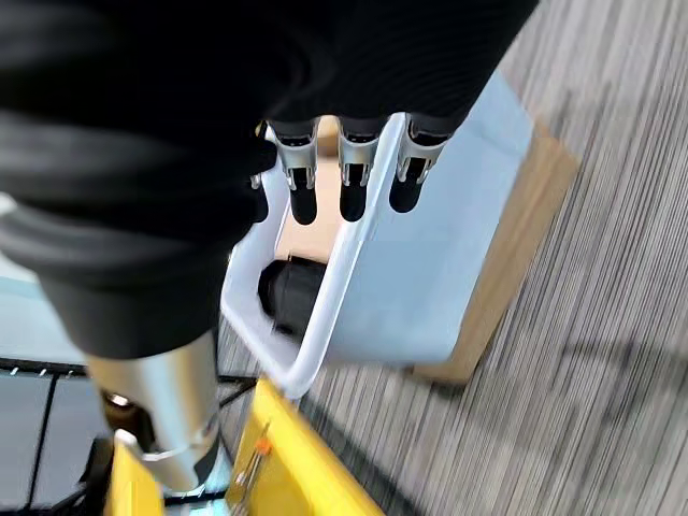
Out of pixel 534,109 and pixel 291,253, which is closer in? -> pixel 291,253
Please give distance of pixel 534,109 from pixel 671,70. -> 19.9 cm
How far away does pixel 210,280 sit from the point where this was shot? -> 7.2 cm
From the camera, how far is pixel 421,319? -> 48.1 cm
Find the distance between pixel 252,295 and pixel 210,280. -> 49.9 cm
